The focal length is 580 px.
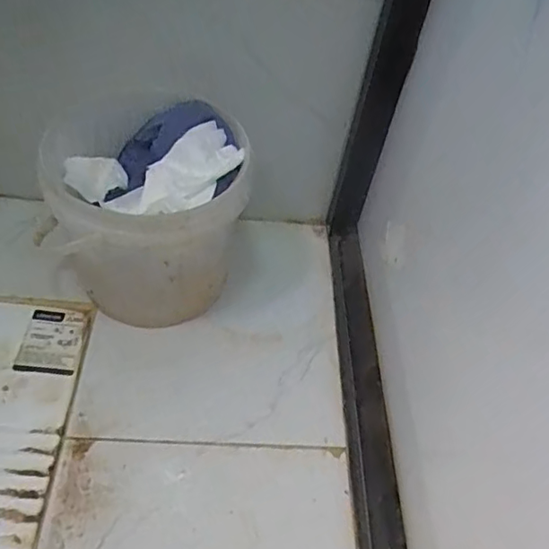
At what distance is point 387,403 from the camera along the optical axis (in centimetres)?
71.8

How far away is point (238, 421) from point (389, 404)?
7.45 inches

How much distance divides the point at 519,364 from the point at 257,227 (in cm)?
44.2

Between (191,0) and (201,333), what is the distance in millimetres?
409

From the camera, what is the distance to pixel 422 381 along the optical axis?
717mm

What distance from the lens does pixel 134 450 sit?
0.654 metres

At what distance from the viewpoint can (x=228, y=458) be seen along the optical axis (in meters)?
0.650

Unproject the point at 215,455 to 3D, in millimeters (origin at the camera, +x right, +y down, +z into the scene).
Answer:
(-66, 204, 651)

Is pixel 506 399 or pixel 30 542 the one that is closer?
pixel 30 542

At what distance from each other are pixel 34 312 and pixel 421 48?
60.1 cm

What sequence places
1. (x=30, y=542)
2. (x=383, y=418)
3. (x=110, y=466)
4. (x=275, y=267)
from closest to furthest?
(x=30, y=542) < (x=110, y=466) < (x=383, y=418) < (x=275, y=267)

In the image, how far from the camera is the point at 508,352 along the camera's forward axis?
0.702m

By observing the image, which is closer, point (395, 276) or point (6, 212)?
point (395, 276)

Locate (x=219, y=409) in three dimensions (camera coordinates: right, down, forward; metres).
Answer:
(-0.066, 0.163, 0.695)

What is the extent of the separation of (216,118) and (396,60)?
23.0cm

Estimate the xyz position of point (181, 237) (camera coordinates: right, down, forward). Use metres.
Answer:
(-0.101, -0.041, 0.627)

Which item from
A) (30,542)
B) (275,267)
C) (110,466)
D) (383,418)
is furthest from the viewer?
(275,267)

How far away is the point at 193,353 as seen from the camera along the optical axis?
74.1cm

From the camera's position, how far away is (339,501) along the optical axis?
0.634 metres

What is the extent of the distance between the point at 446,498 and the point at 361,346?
0.213 meters

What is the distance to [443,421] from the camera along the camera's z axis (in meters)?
0.695

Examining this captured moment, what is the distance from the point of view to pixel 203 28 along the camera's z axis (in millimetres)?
765
